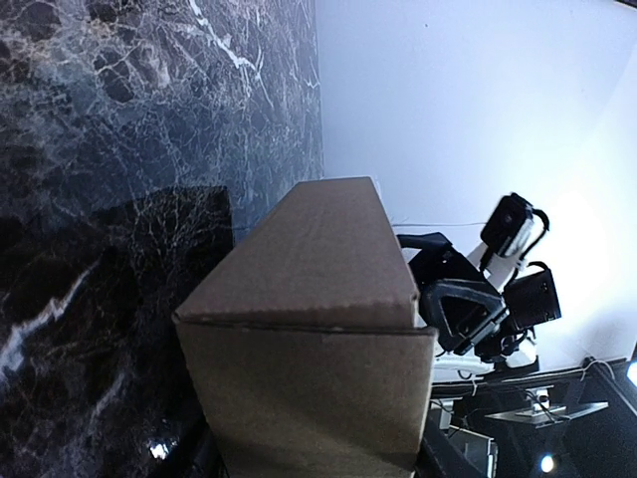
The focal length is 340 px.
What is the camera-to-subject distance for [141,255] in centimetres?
10.2

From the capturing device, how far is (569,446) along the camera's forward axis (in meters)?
2.469

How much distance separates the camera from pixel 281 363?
6.2cm

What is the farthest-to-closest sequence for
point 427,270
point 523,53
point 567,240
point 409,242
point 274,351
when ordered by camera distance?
point 567,240 > point 523,53 > point 427,270 > point 409,242 > point 274,351

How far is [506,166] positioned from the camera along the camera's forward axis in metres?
0.635

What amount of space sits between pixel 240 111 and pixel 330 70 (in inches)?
21.29

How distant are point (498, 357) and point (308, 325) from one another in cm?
40.5

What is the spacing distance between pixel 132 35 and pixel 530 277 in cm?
37.9

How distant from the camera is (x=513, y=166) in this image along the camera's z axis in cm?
63.3

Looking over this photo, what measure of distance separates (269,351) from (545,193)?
31.12 inches

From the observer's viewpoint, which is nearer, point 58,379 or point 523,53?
point 58,379

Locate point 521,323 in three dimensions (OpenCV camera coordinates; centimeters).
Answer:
(22.3, 8.7, 30.7)

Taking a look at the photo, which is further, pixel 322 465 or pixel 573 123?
pixel 573 123

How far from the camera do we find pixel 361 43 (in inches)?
24.60

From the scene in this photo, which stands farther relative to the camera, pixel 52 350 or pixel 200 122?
pixel 200 122

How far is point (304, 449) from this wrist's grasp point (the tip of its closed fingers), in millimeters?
22

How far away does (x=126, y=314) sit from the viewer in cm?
9.3

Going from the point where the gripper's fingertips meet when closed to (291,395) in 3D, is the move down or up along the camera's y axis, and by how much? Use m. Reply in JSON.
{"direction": "up", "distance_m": 0.022}

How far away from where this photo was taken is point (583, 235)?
0.633m

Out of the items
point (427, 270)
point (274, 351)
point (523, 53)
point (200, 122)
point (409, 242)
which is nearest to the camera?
point (274, 351)

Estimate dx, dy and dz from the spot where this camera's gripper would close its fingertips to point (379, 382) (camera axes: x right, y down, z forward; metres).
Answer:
(0.011, -0.026, -0.030)

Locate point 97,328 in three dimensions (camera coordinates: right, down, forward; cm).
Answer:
(-5.8, 2.4, 7.9)

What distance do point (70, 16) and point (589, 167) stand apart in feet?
2.950

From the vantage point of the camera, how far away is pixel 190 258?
136 mm

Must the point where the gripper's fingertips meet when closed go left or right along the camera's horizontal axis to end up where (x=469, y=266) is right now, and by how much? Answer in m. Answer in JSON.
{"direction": "right", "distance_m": 0.139}

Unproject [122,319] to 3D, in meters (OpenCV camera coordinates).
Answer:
(-0.056, 0.024, 0.091)
